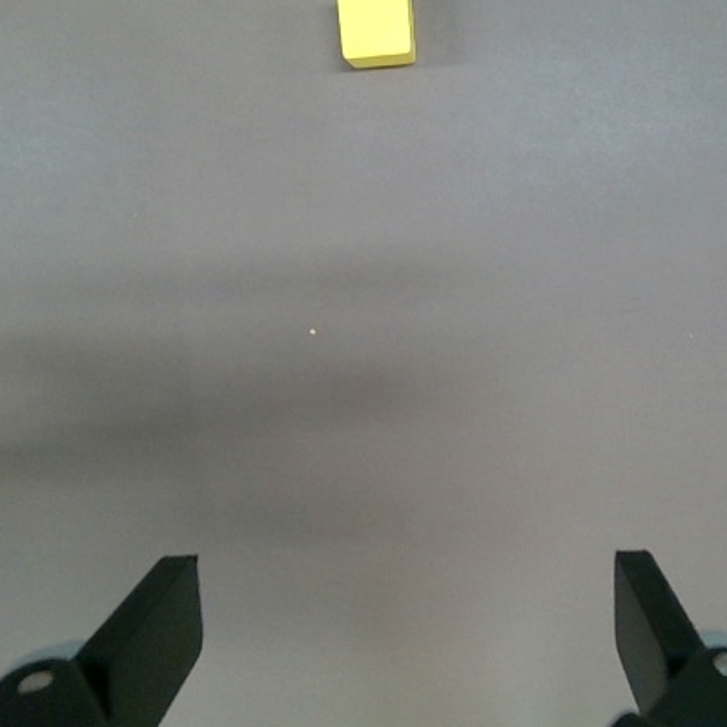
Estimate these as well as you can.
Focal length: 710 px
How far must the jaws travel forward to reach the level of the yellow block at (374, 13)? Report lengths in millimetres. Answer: 361 millimetres
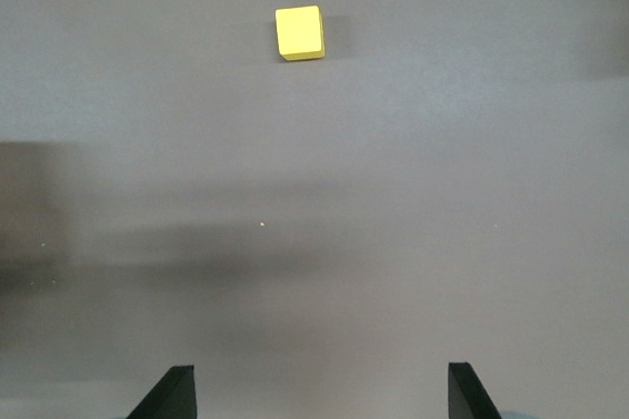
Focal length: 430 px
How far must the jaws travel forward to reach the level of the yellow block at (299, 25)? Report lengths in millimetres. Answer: 352 millimetres
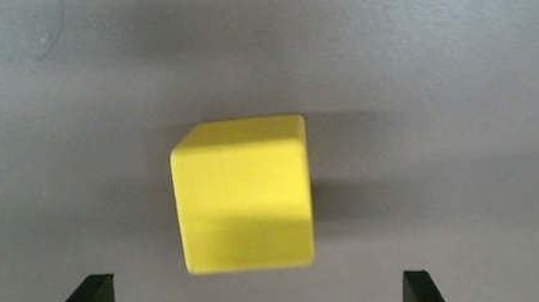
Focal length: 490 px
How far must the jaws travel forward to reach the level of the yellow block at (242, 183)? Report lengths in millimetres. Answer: 23 millimetres
